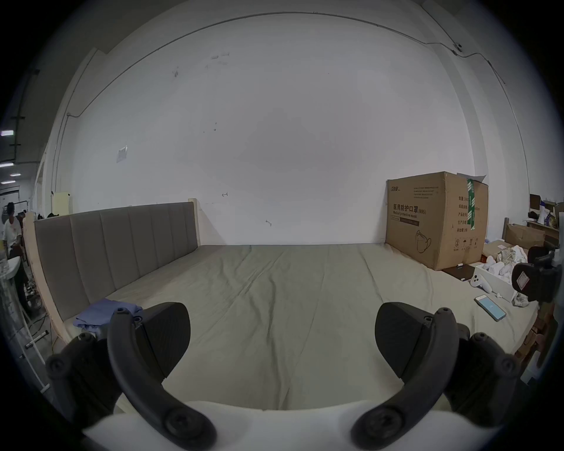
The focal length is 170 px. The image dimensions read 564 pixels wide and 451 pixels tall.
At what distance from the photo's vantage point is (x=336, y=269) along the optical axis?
734mm

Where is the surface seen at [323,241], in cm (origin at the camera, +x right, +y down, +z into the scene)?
(30.5, 11.0, 119.9)

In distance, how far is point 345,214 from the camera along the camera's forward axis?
1.16 m

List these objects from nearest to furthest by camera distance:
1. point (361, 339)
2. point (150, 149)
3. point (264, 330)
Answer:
point (361, 339) < point (264, 330) < point (150, 149)

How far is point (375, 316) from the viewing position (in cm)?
38.2

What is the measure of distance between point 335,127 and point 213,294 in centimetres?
128.5

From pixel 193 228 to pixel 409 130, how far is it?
1.95 metres

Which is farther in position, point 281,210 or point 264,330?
point 281,210

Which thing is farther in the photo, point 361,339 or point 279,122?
point 279,122

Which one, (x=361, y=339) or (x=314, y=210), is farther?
(x=314, y=210)

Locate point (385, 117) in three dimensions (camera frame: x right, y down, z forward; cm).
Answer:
(84.6, -89.2, 100.2)

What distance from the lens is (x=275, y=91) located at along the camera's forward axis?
3.424 ft

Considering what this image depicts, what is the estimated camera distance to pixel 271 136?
3.644 ft

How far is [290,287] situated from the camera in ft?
1.96

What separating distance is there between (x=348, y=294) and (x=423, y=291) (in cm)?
30.6

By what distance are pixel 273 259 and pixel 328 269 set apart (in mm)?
312

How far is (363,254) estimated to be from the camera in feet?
3.04

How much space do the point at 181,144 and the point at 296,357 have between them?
1.57m

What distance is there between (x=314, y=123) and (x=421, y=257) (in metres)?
1.14

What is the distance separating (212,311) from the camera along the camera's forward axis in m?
0.44

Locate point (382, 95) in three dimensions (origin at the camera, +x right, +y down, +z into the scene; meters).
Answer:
(0.857, -1.121, 0.962)

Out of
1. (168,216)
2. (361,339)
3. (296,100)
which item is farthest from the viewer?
(296,100)

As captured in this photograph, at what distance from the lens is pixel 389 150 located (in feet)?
3.46
